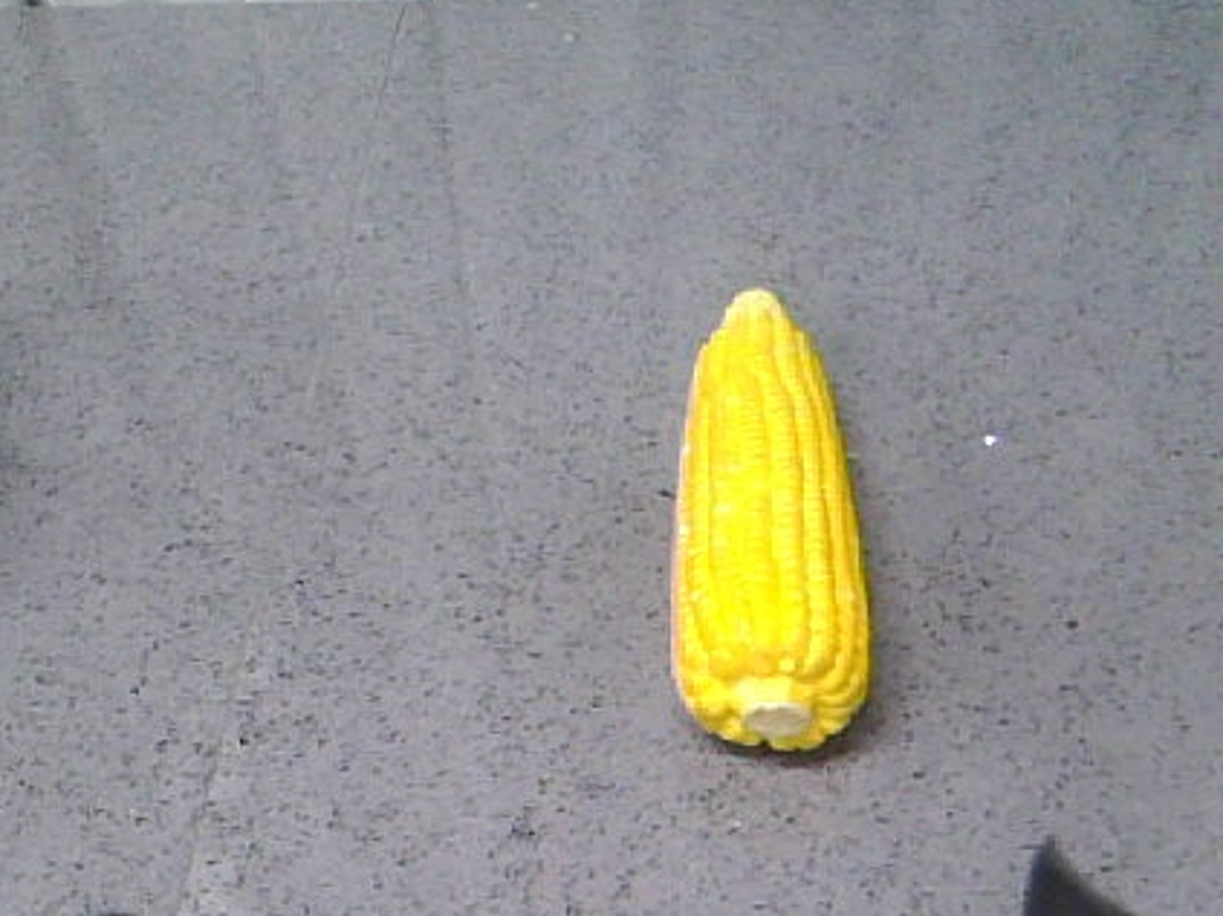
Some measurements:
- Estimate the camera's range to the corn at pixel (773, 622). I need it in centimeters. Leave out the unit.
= 35.5
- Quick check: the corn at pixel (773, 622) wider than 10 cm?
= no
